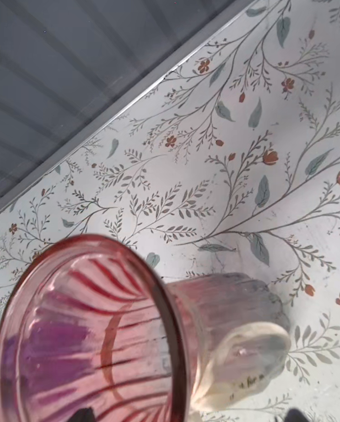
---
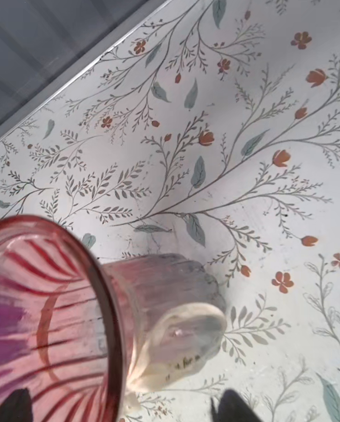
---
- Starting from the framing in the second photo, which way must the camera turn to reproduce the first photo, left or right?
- Left.
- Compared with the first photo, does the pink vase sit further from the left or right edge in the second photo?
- Right.
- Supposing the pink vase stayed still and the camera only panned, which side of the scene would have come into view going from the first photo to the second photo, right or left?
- Right.
